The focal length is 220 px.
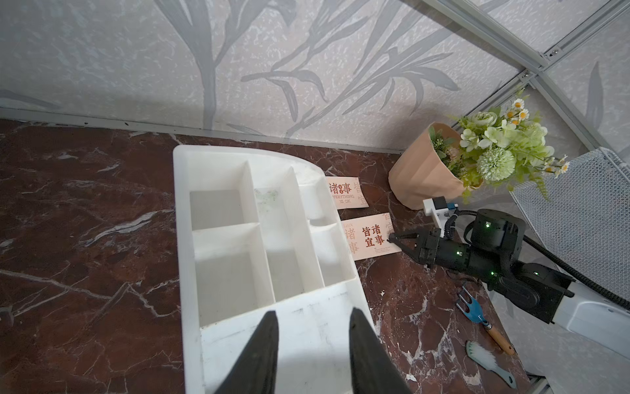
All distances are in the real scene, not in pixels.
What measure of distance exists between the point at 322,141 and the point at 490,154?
41.9cm

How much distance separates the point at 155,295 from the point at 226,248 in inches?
8.91

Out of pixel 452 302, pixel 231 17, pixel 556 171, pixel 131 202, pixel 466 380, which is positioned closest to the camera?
pixel 231 17

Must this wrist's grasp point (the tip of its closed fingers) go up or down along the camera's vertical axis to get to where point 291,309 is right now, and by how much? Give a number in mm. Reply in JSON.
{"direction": "down", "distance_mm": 55}

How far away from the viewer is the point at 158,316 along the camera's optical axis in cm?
33.4

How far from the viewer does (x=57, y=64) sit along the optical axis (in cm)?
34.7

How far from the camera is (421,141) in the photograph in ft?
1.939

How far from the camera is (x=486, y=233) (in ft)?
1.329

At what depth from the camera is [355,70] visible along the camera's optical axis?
0.505 metres

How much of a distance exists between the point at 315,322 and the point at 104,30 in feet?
1.575

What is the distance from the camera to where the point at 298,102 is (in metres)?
0.540

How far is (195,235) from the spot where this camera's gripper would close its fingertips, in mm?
120

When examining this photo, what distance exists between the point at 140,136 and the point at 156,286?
0.277 metres

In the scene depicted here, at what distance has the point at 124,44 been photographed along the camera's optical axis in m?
0.348

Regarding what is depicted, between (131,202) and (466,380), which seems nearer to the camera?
(131,202)

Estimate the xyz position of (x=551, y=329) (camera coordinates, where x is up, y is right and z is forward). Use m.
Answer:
(-0.346, 0.661, 0.611)

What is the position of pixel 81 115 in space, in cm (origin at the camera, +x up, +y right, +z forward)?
(14.6, -44.7, 42.4)

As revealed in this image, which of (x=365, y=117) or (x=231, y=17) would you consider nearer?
(x=231, y=17)

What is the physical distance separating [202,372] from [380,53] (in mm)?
567

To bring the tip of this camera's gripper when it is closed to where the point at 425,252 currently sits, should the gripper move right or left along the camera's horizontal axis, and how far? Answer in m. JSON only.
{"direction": "right", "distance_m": 0.229}

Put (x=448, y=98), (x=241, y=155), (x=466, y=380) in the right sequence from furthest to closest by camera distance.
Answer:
1. (x=448, y=98)
2. (x=466, y=380)
3. (x=241, y=155)

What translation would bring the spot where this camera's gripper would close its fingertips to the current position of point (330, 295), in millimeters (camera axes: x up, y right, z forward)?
(-52, 18, 148)

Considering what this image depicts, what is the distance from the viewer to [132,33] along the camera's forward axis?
1.114 feet

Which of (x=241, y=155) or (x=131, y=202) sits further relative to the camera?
(x=131, y=202)

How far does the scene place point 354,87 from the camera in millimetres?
547

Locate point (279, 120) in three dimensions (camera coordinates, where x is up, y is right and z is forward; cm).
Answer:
(18.1, -8.8, 57.2)

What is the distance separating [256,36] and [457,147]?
51.9cm
